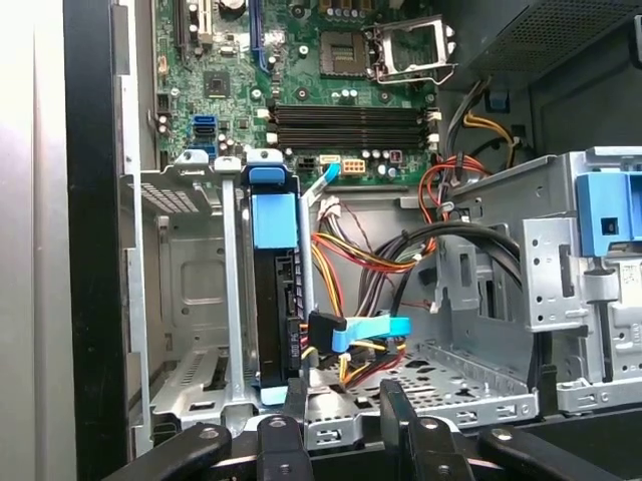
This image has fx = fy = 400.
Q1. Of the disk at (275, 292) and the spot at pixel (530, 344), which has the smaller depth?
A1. The disk at (275, 292).

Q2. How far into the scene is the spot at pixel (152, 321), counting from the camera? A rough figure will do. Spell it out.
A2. Twenty-nine centimetres.

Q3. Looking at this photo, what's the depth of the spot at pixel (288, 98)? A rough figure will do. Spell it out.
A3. Thirty-four centimetres.

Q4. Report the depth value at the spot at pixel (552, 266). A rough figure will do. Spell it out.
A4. Twenty-one centimetres.

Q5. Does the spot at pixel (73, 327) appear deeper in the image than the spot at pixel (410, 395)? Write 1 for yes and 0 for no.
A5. 0

